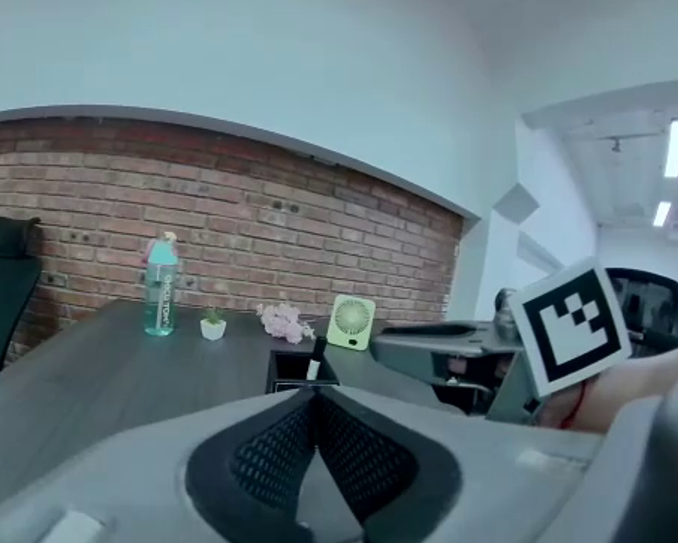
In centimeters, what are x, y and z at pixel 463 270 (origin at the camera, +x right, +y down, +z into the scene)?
(78.6, -1.2, 134.3)

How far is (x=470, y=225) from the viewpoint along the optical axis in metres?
1.32

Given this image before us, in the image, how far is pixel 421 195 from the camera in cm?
111.6

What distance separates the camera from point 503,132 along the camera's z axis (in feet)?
3.63

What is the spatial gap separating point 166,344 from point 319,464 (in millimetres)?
468

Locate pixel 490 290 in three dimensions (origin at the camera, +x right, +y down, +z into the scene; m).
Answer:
(0.940, 0.116, 1.272)

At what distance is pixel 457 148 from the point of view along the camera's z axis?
1104 mm

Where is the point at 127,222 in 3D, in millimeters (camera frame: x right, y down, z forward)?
(-784, -192, 637)

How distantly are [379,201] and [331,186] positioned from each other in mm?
260

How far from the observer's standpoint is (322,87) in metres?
0.76

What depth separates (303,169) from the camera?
2.975ft

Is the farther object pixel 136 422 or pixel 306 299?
pixel 306 299

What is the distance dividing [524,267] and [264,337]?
7.030ft

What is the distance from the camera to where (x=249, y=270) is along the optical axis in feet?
2.83

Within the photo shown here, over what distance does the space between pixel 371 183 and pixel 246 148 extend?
590 mm

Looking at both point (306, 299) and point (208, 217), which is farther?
point (306, 299)

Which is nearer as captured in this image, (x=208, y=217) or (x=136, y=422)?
(x=136, y=422)

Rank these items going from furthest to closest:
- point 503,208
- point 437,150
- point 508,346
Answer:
1. point 503,208
2. point 437,150
3. point 508,346

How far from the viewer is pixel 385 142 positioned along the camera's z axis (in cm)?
90.4

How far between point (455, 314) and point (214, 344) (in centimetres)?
134.6

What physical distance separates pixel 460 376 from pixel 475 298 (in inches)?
51.65

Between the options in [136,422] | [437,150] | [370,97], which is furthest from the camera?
[437,150]

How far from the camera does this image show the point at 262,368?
0.49 metres
